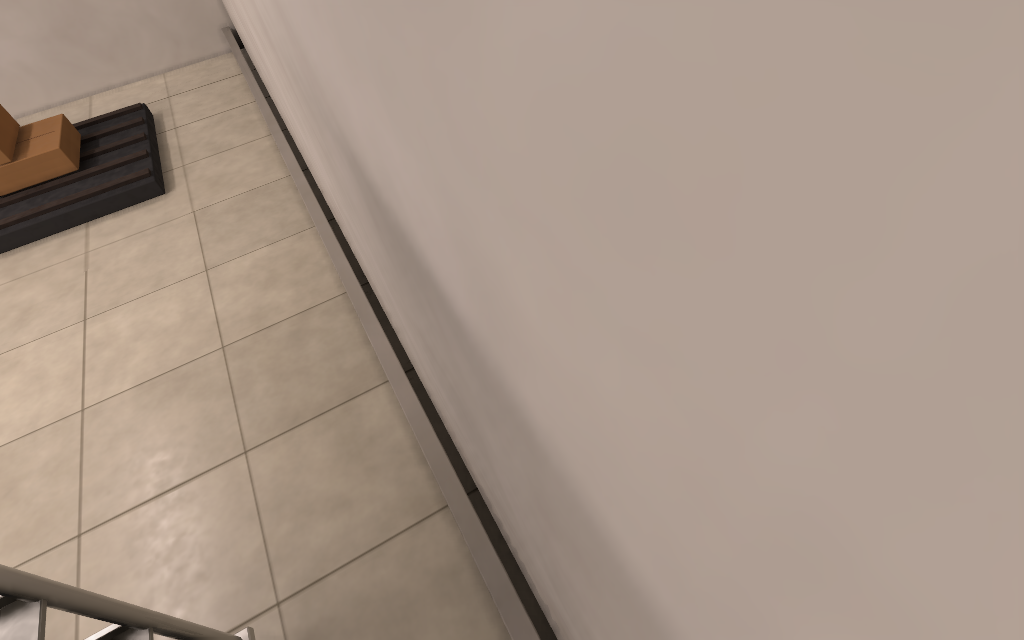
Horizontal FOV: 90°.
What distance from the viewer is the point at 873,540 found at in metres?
0.084

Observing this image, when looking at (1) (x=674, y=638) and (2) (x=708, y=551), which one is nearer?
(2) (x=708, y=551)

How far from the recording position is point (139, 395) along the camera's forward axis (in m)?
2.016

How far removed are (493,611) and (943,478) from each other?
1.549 metres

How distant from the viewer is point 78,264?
260.0 centimetres

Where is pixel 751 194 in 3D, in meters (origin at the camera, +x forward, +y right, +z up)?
(0.075, 0.035, 0.018)

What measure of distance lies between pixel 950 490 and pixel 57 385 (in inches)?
110.52

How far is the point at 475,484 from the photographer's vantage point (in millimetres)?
1636

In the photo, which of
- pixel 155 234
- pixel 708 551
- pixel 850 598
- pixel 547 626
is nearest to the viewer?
pixel 850 598

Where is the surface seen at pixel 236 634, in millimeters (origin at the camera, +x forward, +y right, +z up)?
(1298, -701, -800)

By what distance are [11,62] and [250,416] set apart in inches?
148.83

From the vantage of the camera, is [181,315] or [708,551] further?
[181,315]

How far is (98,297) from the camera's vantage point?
2419 millimetres

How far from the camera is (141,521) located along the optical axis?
1.679m

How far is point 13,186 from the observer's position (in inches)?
112.78

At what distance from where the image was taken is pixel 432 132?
0.215 meters

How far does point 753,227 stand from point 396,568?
5.410ft

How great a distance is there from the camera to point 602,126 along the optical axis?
101 millimetres

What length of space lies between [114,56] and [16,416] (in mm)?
3182

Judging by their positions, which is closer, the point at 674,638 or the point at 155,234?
the point at 674,638

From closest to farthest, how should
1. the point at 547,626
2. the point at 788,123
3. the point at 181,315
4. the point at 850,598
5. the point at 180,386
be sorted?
the point at 788,123
the point at 850,598
the point at 547,626
the point at 180,386
the point at 181,315

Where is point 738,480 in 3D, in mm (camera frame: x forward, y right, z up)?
(115, 51, -36)

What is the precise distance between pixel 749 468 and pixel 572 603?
21.51 inches
